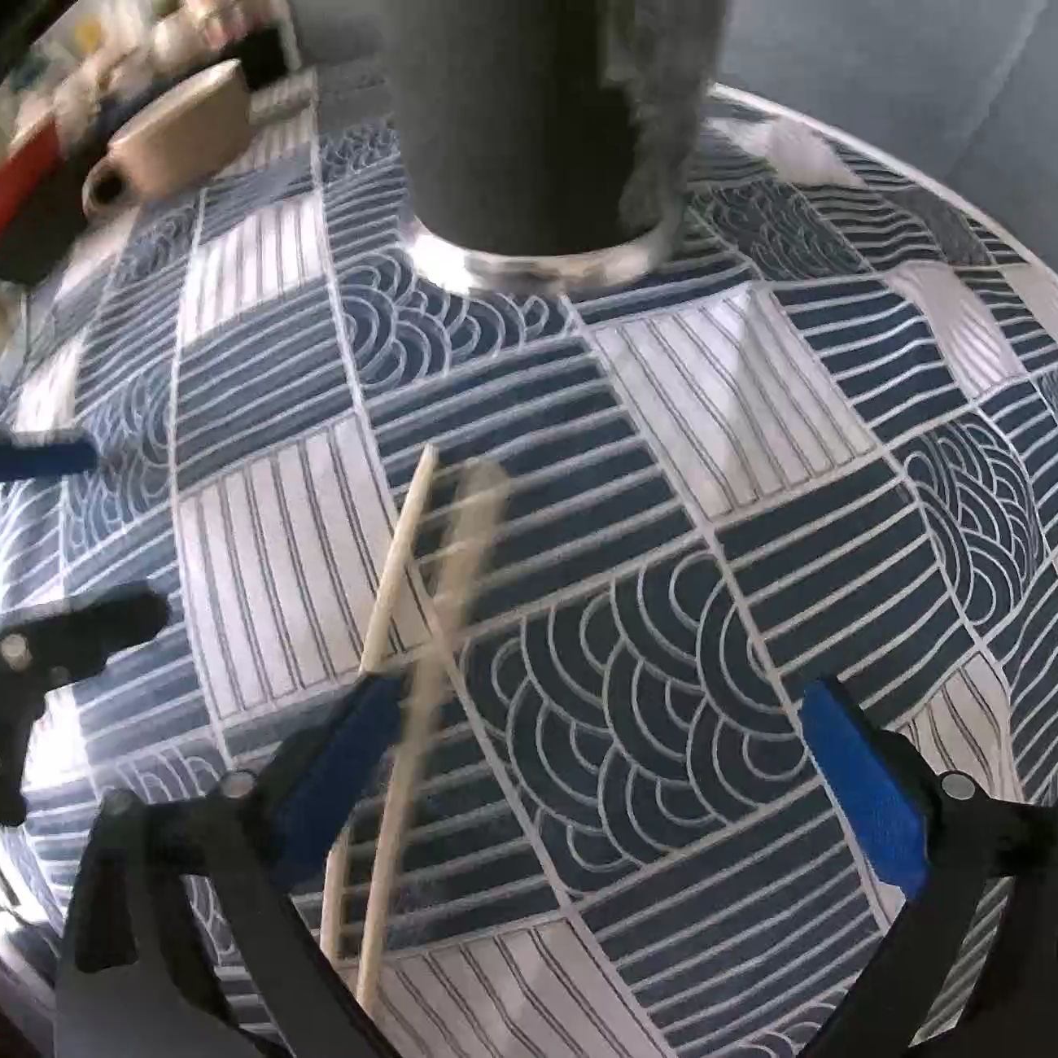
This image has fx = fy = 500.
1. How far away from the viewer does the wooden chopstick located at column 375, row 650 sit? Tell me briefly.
Roughly 115 millimeters.
